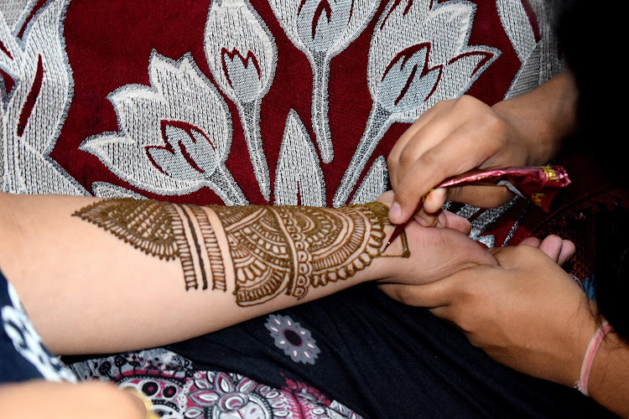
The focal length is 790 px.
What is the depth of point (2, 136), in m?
0.567
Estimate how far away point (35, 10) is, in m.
0.564
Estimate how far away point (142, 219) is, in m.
0.516
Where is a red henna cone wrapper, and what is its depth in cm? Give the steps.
Position in the image: (515, 181)
Edges: (396, 226), (567, 174)
Span in pixels = sqrt((567 - 396)^2 + (226 - 174)^2) = 179 px
Real span: about 12.7 cm
Distance = focal length * real span / span in pixels = 790 * 12.7 / 179 = 56.1 cm
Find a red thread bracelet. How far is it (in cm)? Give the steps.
Position in the image: (591, 356)
Edges: (579, 390), (605, 320)
Span in pixels = sqrt((605 - 579)^2 + (390 - 320)^2) = 75 px
Real span: about 5.2 cm
Distance = focal length * real span / span in pixels = 790 * 5.2 / 75 = 54.8 cm
